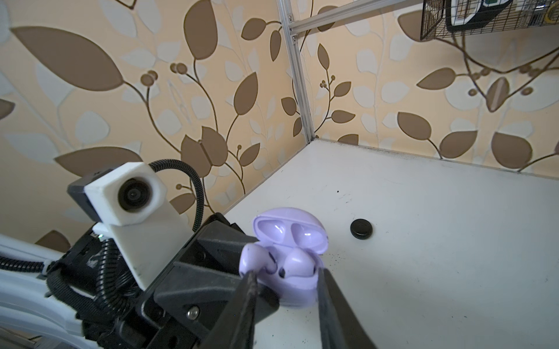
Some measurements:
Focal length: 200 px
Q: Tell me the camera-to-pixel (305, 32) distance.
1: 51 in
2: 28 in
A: 2
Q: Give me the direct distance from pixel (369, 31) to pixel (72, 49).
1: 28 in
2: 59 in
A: 1
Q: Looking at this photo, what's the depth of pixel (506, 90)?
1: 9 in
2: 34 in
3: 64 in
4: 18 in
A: 4
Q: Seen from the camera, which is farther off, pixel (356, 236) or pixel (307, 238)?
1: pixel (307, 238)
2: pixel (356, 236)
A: 2
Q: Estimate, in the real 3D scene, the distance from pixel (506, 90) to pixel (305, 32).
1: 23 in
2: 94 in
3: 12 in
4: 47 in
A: 1
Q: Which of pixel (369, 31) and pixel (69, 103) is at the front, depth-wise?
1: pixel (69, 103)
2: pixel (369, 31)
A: 1
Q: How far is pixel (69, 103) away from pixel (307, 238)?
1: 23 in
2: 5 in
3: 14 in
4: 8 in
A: 1
